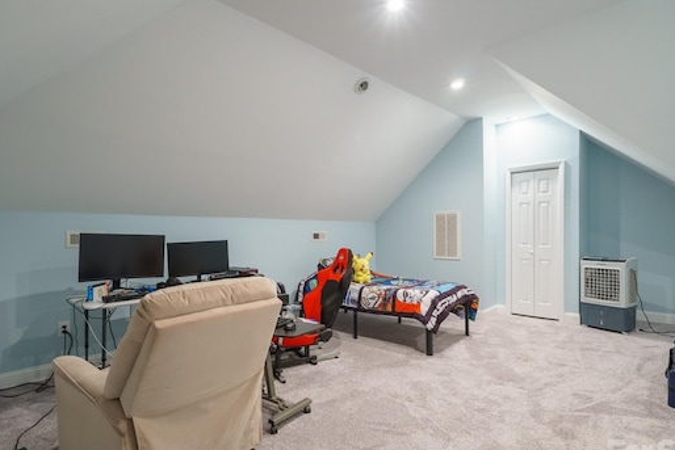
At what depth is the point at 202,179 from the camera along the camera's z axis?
3904 millimetres

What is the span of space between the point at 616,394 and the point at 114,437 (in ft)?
11.2

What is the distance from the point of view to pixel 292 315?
10.5 ft

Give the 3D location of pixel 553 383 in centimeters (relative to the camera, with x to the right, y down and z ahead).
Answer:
(178, 132, 315)

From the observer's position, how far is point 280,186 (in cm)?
468

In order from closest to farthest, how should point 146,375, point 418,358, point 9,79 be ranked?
point 146,375 → point 9,79 → point 418,358

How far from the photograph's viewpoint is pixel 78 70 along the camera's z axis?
2.55 m

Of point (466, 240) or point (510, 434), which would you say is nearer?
point (510, 434)

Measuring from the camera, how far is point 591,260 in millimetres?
4877

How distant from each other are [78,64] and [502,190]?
5.34 meters

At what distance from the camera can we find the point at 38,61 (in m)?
2.16

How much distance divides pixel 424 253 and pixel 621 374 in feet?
10.0

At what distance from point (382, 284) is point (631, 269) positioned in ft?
9.78

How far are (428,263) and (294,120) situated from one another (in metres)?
3.28

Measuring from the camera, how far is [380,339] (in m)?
4.45

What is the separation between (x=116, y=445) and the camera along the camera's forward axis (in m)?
1.55

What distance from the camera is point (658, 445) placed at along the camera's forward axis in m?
2.25

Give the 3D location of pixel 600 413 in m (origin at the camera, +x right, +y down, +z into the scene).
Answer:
(1.81, 1.31, 2.64)

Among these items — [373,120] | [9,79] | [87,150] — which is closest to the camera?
[9,79]

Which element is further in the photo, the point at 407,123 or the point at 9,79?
the point at 407,123

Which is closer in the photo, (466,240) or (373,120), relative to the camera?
(373,120)

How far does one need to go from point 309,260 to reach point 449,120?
2.85m

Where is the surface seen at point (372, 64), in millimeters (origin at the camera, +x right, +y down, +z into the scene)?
(334, -1564, 3768)
